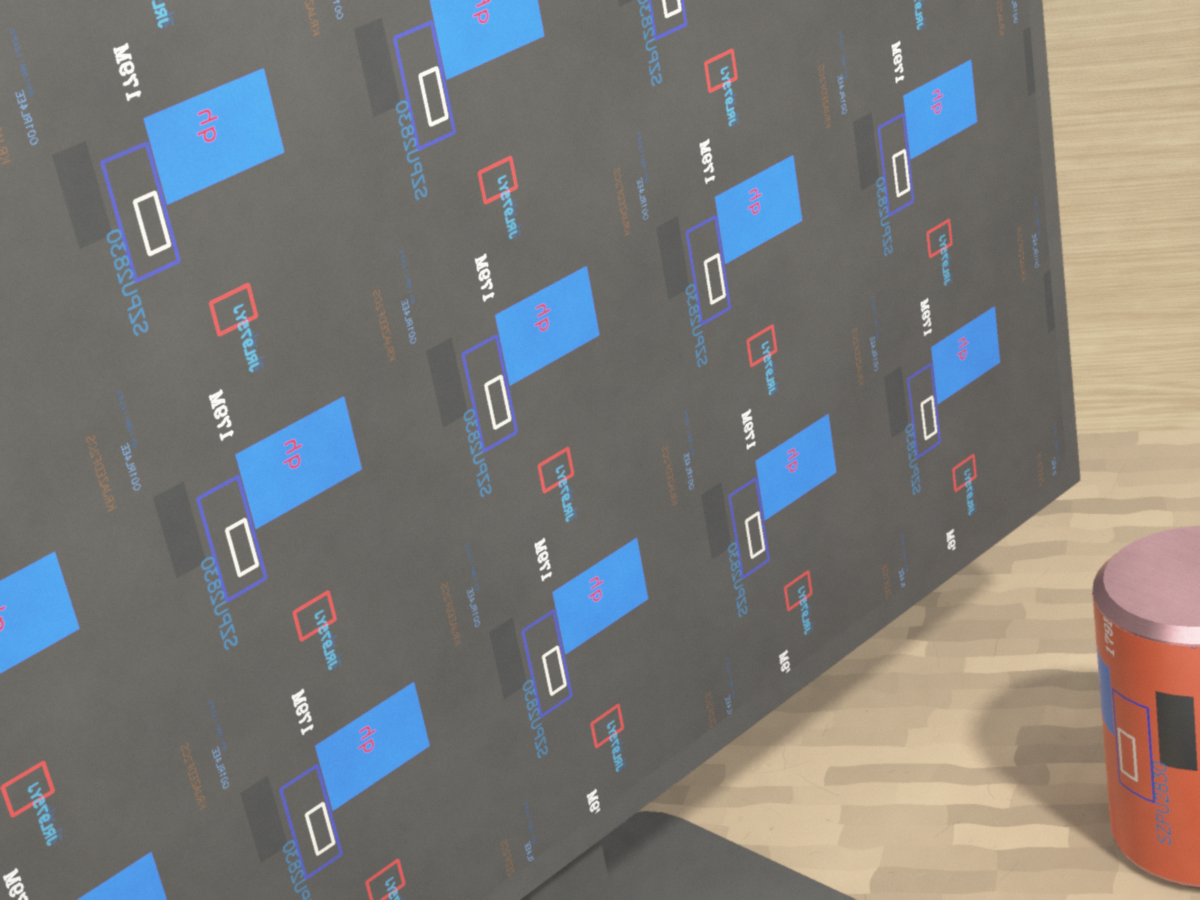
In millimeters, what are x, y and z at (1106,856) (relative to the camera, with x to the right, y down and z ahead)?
(184, 148, 815)

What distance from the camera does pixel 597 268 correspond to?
67.5 cm

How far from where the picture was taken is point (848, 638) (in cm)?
80.6

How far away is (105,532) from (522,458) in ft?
0.47

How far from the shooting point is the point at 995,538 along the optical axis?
0.86 m

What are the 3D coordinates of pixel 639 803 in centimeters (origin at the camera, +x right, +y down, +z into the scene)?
(1.3, 11.8, 74.5)

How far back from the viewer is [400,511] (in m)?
0.64

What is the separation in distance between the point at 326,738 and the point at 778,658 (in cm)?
19.7

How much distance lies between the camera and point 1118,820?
2.637 ft

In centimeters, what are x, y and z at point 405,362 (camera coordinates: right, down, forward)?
(-5.5, -2.5, 63.0)

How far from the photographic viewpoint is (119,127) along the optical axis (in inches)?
21.61

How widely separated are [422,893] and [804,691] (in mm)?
297

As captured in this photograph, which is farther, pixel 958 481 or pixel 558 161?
pixel 958 481

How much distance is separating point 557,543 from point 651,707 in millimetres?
80

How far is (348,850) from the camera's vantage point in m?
0.66

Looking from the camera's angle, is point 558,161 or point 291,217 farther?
point 558,161

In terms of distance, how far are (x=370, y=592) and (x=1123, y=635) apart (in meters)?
0.27

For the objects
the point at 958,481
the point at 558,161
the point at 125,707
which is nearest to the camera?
the point at 125,707

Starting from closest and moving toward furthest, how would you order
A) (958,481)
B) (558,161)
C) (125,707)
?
(125,707), (558,161), (958,481)

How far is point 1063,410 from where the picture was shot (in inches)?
34.26

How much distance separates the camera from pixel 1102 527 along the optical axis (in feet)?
3.34

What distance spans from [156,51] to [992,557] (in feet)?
1.84

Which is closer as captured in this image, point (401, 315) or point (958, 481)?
point (401, 315)
